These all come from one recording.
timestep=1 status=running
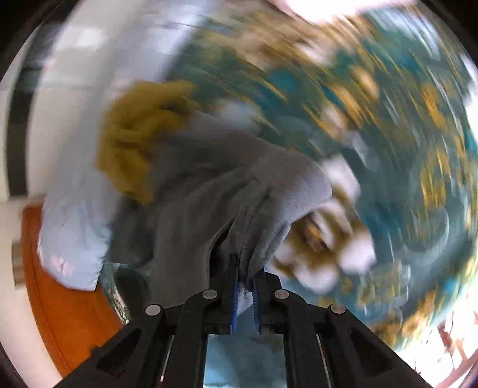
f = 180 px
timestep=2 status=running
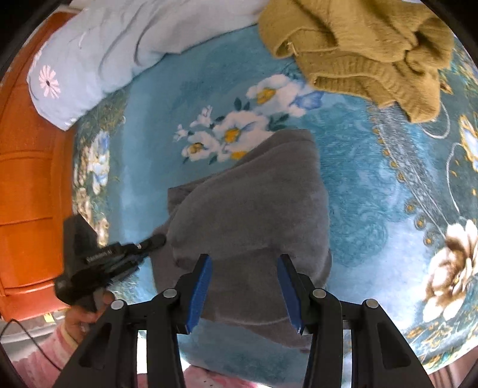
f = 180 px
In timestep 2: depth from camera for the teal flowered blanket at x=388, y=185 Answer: 15.8 cm, roughly.
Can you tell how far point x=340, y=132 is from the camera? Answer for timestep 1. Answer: Roughly 18.0 cm.
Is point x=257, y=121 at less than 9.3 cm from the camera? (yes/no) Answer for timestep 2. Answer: no
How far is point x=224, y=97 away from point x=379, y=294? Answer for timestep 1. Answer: Straight line: 36.3 cm.
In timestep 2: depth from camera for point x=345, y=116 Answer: About 17.1 cm.
